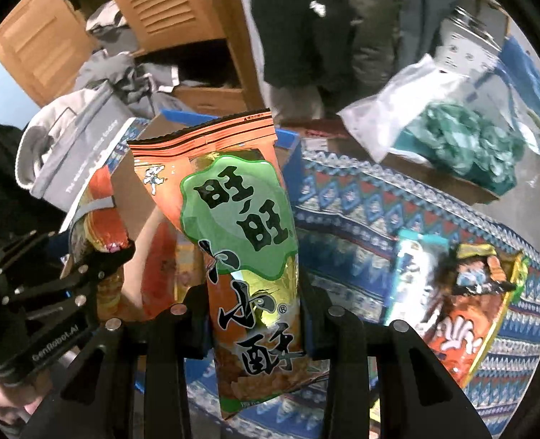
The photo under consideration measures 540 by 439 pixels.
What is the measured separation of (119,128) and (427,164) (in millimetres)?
731

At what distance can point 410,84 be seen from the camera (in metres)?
0.294

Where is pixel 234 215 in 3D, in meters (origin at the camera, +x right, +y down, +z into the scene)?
(-0.014, -0.001, 0.085)

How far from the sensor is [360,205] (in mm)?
269

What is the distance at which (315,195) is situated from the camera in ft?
0.999

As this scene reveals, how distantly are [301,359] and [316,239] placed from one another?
20.1cm

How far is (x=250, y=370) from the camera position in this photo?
74 millimetres

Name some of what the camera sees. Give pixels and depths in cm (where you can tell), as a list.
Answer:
- orange rice-cracker bag (241, 240): 8.3 cm
- pale blue packet (410, 268): 23.1 cm
- orange cartoon-printed bag (471, 304)

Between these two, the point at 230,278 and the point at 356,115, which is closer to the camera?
the point at 230,278

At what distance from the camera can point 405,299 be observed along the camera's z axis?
0.219 meters

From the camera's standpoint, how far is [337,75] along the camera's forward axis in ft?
1.280

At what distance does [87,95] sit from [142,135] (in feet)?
1.254

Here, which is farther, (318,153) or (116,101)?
(116,101)

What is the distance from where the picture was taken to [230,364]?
7.4 cm

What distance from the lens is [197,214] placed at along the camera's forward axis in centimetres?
8.3

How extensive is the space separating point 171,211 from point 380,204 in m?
0.263

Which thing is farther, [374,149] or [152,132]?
[374,149]

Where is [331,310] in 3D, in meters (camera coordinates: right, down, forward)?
(0.024, 0.035, 0.079)
